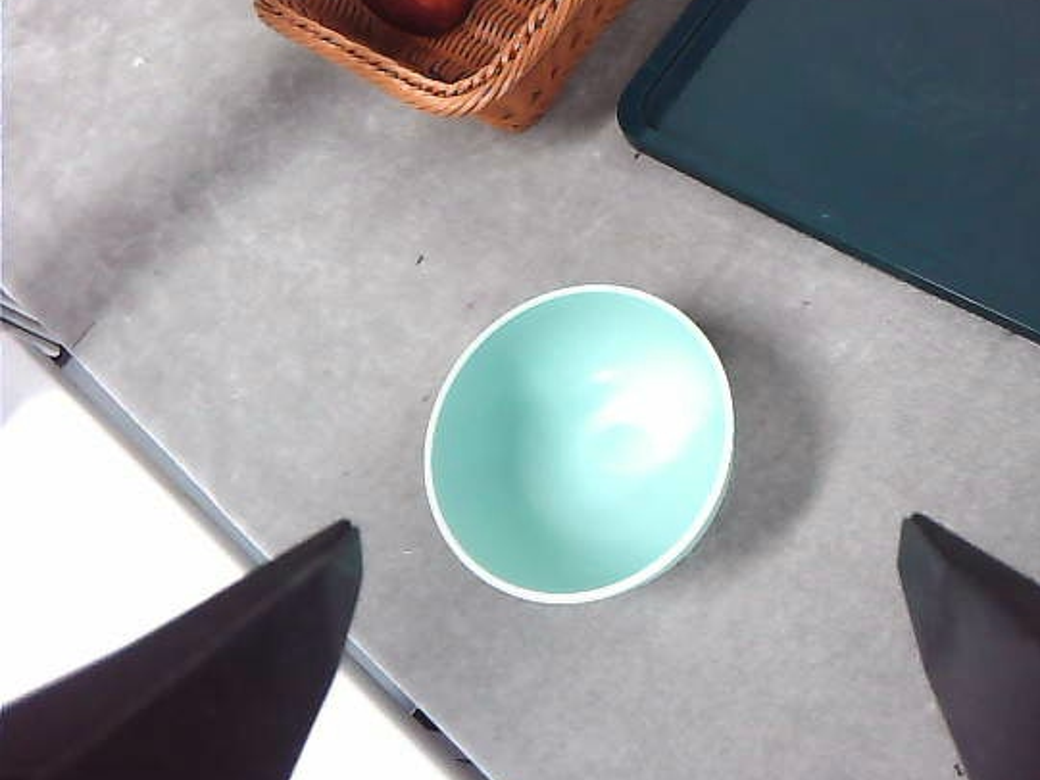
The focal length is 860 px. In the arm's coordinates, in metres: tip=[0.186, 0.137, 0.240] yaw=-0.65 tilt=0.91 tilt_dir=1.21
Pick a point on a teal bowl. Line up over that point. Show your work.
Teal bowl: at (579, 442)
Going straight down, the gripper lands at: (835, 700)
Gap right in the picture ≈ -0.097 m
Gap up in the picture ≈ 0.103 m
Picture right, in the arm's axes = (cos(yaw), sin(yaw)) = (cos(-0.65), sin(-0.65)) = (0.796, -0.605)
Picture up, in the arm's axes = (-sin(yaw), cos(yaw)) = (0.605, 0.796)
Move = gap right × picture right + gap up × picture up = -0.097 × (0.796, -0.605) + 0.103 × (0.605, 0.796) = (-0.015, 0.141) m
Target = tip + move = (0.186, 0.137) + (-0.015, 0.141) = (0.171, 0.278) m
Length of the move = √((-0.015)² + 0.141²) = 0.142 m
Already lined up (within 0.02 m)? 0.142 ≥ 0.02, so no
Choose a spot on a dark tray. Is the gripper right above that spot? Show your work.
Dark tray: at (921, 121)
Going straight down, the gripper lands at: (835, 700)
Gap right in the picture ≈ 0.062 m
Gap up in the picture ≈ 0.234 m
Picture right, in the arm's axes = (cos(yaw), sin(yaw)) = (cos(-0.65), sin(-0.65)) = (0.796, -0.605)
Picture up, in the arm's axes = (-sin(yaw), cos(yaw)) = (0.605, 0.796)
Move = gap right × picture right + gap up × picture up = 0.062 × (0.796, -0.605) + 0.234 × (0.605, 0.796) = (0.191, 0.149) m
Target = tip + move = (0.186, 0.137) + (0.191, 0.149) = (0.377, 0.286) m
Length of the move = √(0.191² + 0.149²) = 0.242 m
Lined up (within 0.02 m)? 0.242 ≥ 0.02, so no
